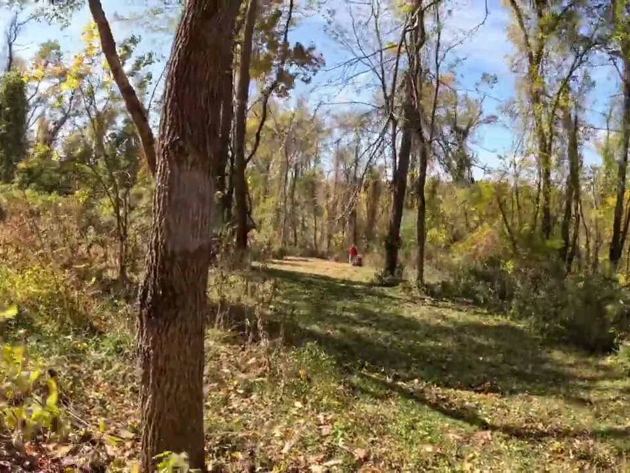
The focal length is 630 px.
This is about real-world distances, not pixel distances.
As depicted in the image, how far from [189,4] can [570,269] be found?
50.3 feet

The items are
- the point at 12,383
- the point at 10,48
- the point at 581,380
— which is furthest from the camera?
the point at 10,48

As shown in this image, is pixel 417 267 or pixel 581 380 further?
pixel 417 267

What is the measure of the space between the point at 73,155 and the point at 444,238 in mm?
20859

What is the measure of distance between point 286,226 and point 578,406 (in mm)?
34016

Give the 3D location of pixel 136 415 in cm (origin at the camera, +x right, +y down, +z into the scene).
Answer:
(-136, 136, 482)

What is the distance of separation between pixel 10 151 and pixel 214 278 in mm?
23231

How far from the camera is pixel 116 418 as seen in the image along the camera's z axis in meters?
4.73

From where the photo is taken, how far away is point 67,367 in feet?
17.5

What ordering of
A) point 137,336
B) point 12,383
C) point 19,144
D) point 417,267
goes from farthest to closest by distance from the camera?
point 19,144
point 417,267
point 137,336
point 12,383

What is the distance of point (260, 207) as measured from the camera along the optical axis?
116 ft

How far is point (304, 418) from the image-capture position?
5.56m

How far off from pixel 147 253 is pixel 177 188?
409 mm

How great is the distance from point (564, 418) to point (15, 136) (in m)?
28.1

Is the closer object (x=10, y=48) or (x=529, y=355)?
(x=529, y=355)

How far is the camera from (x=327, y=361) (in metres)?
7.40

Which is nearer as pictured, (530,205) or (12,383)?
(12,383)

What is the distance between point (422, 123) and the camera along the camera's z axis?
277 inches

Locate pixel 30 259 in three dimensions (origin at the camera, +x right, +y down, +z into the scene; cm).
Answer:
(-338, 27, 757)

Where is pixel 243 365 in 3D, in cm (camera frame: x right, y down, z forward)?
(-73, 132, 647)

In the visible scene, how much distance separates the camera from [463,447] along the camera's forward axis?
5.60 metres

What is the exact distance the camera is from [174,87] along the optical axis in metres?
3.29

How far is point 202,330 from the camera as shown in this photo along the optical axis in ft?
11.7
